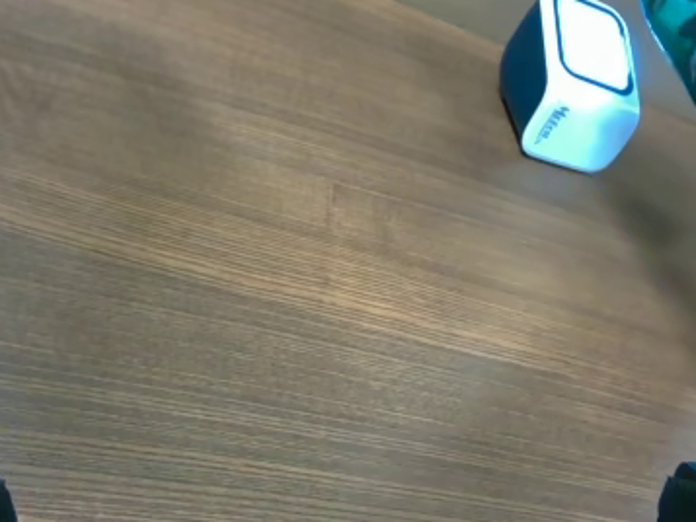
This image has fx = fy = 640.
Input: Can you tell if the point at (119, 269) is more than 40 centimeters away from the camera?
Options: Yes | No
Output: No
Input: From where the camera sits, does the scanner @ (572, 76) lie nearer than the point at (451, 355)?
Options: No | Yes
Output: No
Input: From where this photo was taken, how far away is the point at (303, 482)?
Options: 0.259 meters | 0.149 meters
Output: 0.259 meters
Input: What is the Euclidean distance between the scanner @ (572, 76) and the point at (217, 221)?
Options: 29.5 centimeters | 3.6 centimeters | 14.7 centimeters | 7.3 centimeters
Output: 29.5 centimeters
